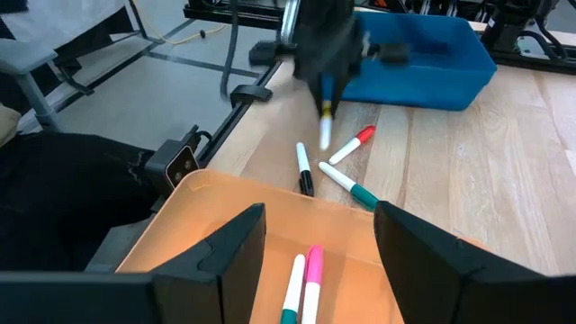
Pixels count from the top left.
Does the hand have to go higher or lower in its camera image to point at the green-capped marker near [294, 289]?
Move the hand down.
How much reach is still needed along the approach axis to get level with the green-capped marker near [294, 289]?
I'd say 9.7 centimetres.
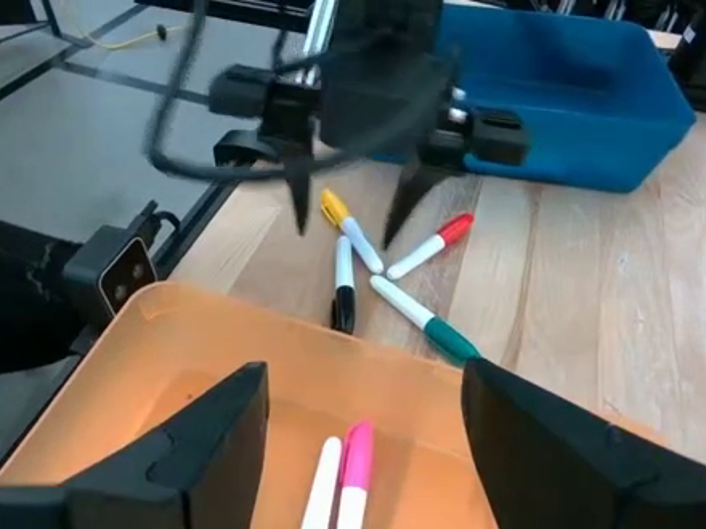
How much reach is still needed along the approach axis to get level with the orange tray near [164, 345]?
I'd say 15.9 centimetres.
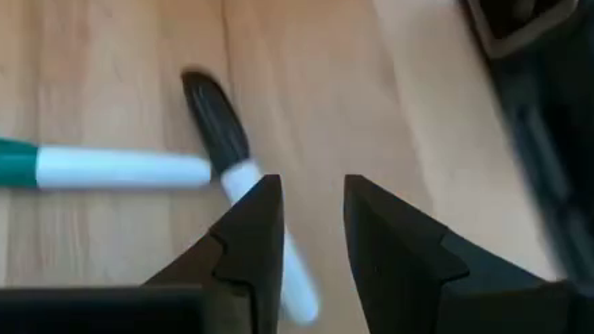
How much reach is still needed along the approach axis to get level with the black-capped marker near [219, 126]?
I'd say 3.5 centimetres.
